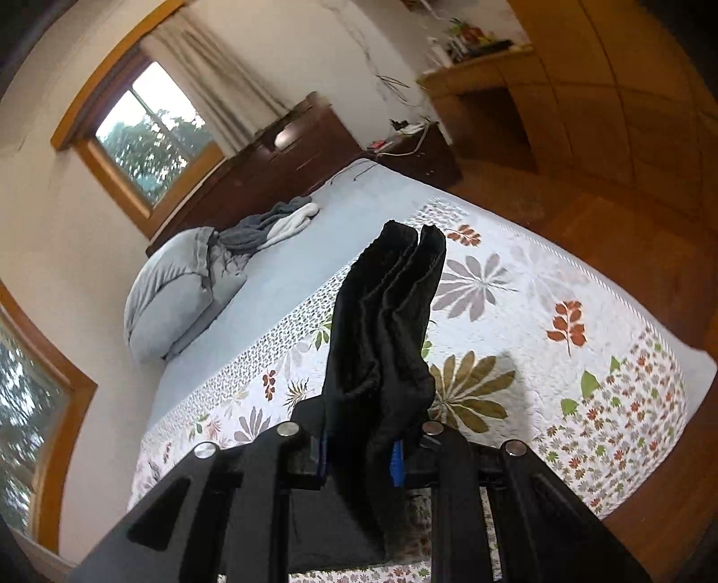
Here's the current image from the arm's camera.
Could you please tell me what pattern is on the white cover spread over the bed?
Colourful leaves and small floral prints
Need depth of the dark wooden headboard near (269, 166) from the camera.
About 1.68 m.
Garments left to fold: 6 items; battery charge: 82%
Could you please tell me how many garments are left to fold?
There are 6 items left to fold.
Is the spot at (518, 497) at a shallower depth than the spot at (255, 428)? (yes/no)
yes
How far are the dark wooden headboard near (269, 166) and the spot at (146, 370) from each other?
1.88 m
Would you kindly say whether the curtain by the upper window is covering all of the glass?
No, the curtain is drawn to one side, leaving glass uncovered.
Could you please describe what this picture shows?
A tilted view of a bedroom shows two gripper arms holding up a piece of black fabric over a bed, with wood-framed windows and a wooden floor around it.
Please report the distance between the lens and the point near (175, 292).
Around 1.16 m.
